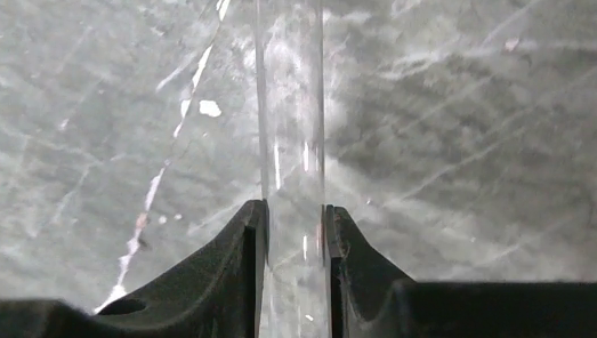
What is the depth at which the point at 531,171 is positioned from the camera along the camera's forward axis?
15.0 centimetres

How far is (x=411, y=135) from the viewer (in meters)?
0.159

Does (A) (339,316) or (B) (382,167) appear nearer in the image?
(A) (339,316)

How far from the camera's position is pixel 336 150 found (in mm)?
172

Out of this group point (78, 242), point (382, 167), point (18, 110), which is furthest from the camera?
point (78, 242)

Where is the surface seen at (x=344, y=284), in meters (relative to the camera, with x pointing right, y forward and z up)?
(0.008, 0.088, -0.020)

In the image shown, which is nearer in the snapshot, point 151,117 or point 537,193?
point 537,193

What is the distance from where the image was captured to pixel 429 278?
17.9cm

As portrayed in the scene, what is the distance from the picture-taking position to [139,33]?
18.2 centimetres

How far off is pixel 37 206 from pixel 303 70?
6.35 inches

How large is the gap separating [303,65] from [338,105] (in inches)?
0.69

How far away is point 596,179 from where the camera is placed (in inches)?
5.64

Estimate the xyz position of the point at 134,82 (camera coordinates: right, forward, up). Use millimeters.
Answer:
(-63, 193, 33)

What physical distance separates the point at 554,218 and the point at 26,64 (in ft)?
0.693

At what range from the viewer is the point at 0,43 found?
211mm

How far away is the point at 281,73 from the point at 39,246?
17.2cm

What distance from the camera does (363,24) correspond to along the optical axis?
151mm
